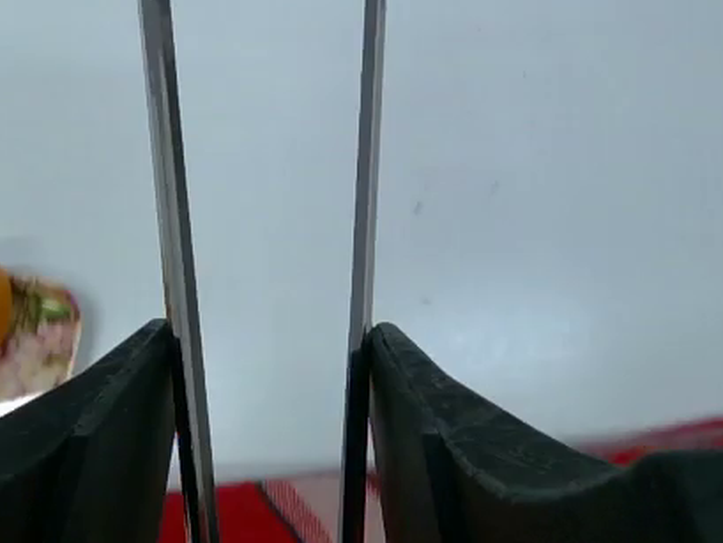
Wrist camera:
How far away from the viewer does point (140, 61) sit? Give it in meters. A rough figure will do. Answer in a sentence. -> From the viewpoint of this photo, point (140, 61) is 0.37m away.
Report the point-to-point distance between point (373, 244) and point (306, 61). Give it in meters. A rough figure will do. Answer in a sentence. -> The straight-line distance between point (373, 244) and point (306, 61) is 0.11m.
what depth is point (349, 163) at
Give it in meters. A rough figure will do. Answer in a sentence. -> From where the picture was taken, point (349, 163) is about 0.38m away.
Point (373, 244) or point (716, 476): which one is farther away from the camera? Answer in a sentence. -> Between point (373, 244) and point (716, 476), the object deeper in the scene is point (373, 244).
